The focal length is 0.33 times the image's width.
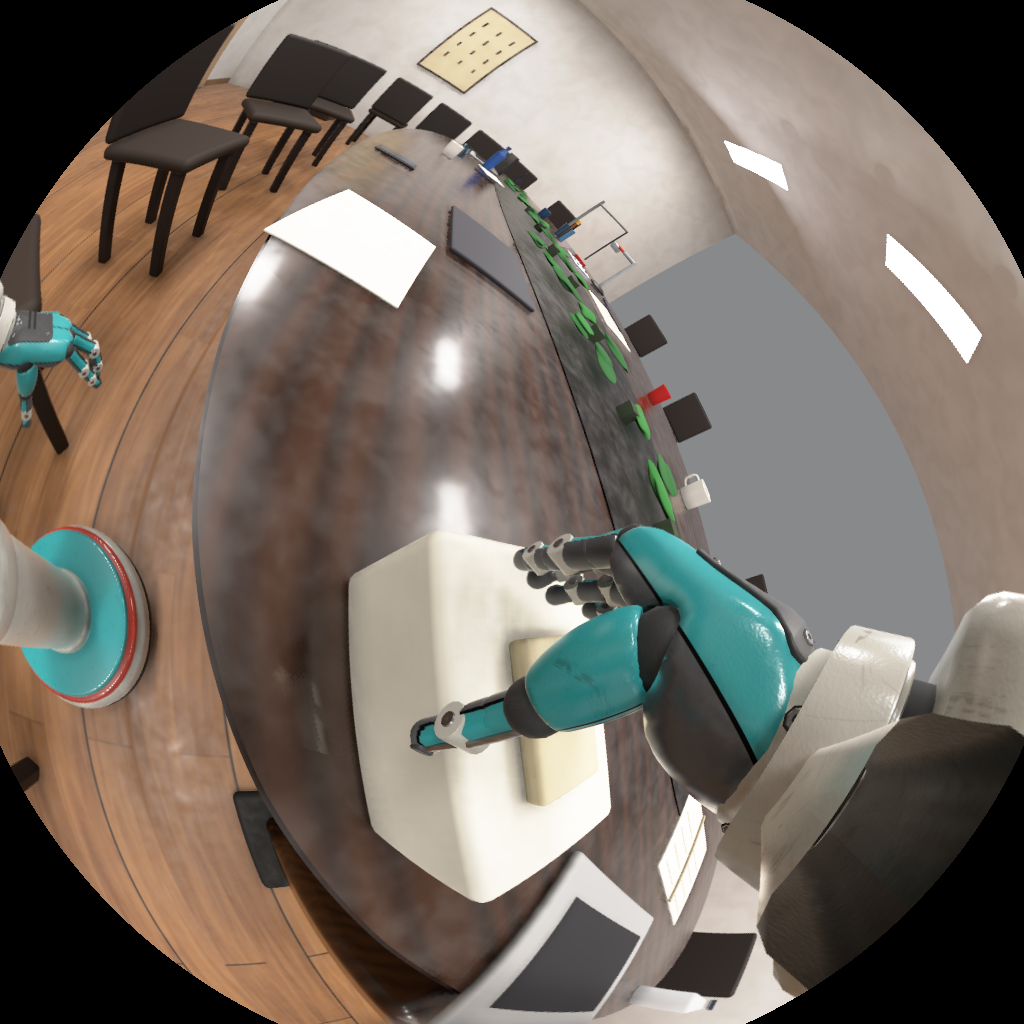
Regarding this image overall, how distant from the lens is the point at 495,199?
3.464ft

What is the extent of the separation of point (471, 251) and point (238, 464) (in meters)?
0.622

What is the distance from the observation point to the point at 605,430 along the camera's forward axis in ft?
2.275

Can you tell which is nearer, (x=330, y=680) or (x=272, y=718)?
(x=272, y=718)

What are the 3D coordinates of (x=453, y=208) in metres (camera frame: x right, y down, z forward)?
(-0.144, -0.747, 0.590)

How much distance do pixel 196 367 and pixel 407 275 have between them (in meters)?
0.929

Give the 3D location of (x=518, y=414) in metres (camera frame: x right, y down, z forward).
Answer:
(0.009, -0.132, 0.445)

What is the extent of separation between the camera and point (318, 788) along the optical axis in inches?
5.12

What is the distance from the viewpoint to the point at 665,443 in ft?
4.205

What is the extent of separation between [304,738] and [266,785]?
41mm

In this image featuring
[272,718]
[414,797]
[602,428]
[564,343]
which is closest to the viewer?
[414,797]

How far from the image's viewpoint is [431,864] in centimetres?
9.4

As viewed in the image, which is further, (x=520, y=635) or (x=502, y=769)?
(x=520, y=635)

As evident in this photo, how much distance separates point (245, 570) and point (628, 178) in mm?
6143

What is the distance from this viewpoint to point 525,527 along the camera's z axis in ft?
1.211

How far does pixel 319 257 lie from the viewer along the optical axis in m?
0.256

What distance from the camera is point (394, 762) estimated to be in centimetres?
12.7

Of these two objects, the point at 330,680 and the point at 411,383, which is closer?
the point at 330,680

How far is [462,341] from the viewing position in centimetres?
40.9

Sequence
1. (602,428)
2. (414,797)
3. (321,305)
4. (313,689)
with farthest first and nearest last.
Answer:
(602,428)
(321,305)
(313,689)
(414,797)

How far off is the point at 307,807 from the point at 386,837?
50mm

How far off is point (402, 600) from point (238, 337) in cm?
24.4

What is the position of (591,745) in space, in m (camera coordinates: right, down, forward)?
(0.040, 0.118, 0.140)
